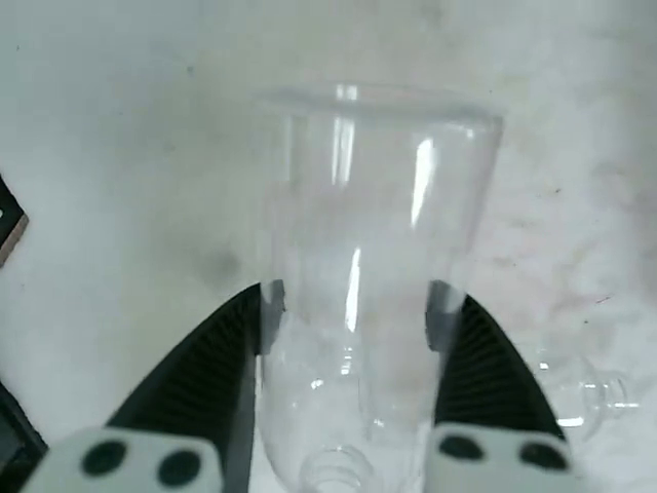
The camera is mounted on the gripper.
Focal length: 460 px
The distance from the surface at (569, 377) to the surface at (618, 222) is 3 inches.
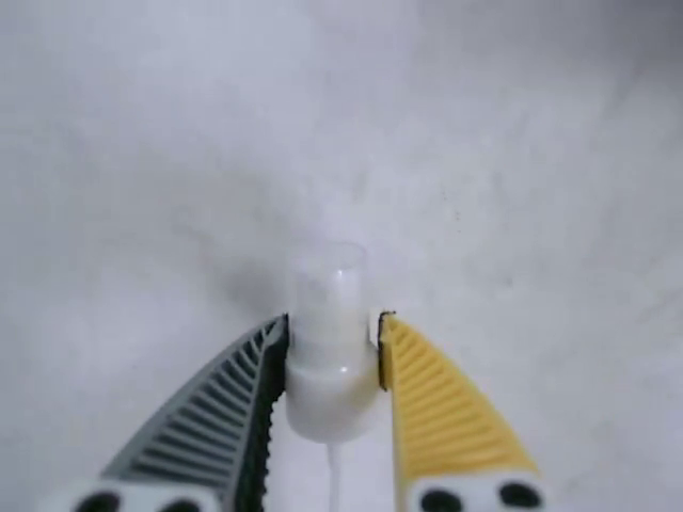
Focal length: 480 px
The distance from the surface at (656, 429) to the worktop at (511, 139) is 4 inches.
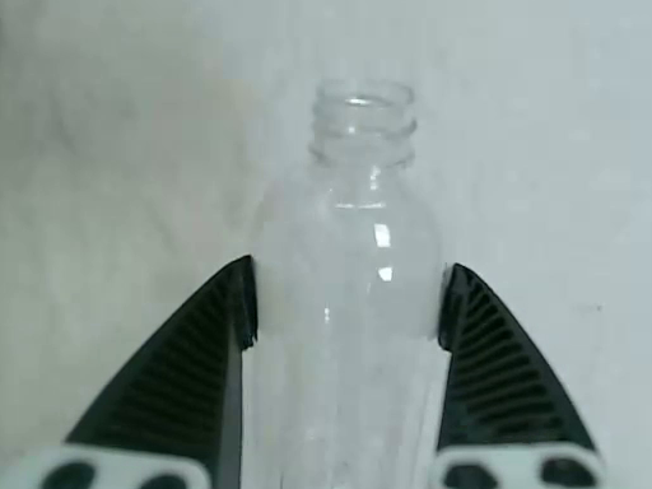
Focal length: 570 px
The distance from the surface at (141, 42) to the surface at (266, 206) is 3 inches.
